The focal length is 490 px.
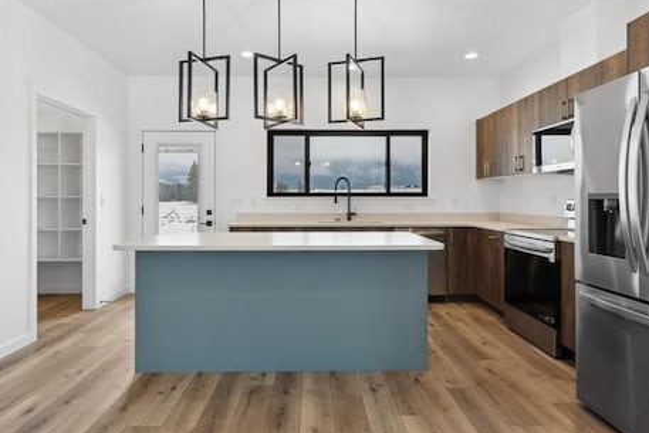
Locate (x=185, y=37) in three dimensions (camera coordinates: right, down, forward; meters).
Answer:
(-1.27, -1.63, 4.41)

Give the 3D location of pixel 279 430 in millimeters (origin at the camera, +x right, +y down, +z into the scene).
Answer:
(-222, 1036, 2434)

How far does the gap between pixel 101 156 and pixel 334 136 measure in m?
2.59

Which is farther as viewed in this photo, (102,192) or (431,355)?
(102,192)

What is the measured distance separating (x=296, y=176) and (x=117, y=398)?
3515 millimetres

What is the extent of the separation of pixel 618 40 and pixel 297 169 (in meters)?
3.46

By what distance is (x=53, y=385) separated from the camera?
301 centimetres

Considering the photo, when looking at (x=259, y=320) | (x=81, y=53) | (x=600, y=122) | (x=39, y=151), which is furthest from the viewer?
(x=39, y=151)

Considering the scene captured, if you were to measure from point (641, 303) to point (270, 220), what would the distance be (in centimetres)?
422

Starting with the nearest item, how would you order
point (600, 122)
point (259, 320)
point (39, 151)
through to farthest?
point (600, 122)
point (259, 320)
point (39, 151)

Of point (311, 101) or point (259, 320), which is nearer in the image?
point (259, 320)

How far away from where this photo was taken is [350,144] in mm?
5878

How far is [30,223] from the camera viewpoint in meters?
3.79

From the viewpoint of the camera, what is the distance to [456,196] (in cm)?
597

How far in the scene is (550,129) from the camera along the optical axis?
13.4ft

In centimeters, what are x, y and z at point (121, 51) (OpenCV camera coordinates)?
(-204, -165, 484)

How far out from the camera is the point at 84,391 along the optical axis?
2.93 m

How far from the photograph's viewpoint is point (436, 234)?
208 inches

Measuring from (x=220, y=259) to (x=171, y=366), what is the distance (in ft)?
2.54

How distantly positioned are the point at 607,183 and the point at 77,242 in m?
5.40

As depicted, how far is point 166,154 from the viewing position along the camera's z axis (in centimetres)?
585

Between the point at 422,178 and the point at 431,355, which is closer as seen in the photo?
the point at 431,355

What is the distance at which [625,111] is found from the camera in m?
2.19
